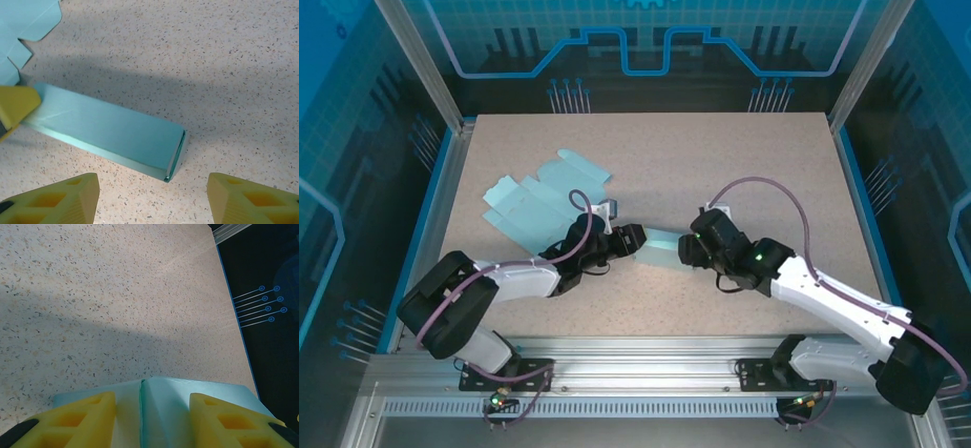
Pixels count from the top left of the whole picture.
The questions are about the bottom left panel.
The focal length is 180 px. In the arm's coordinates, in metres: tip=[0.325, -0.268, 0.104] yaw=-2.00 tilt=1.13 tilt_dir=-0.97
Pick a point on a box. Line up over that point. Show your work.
Box: at (159, 407)
Going straight down, the gripper lands at: (151, 402)
Gap right in the picture ≈ -0.008 m, ignoring height (the point only appears right of the landing spot because of the viewpoint)
Gap up in the picture ≈ -0.002 m
Picture right, in the arm's axes = (cos(yaw), sin(yaw)) = (cos(-2.00), sin(-2.00)) = (-0.416, -0.909)
Picture up, in the arm's axes = (-sin(yaw), cos(yaw)) = (0.909, -0.416)
Move = gap right × picture right + gap up × picture up = -0.008 × (-0.416, -0.909) + (-0.002) × (0.909, -0.416) = (0.002, 0.008) m
Target = tip + move = (0.325, -0.268) + (0.002, 0.008) = (0.327, -0.260) m
Length of the move = √(0.002² + 0.008²) = 0.008 m
Lined up before moving (within 0.02 m)? 0.008 < 0.02, so yes
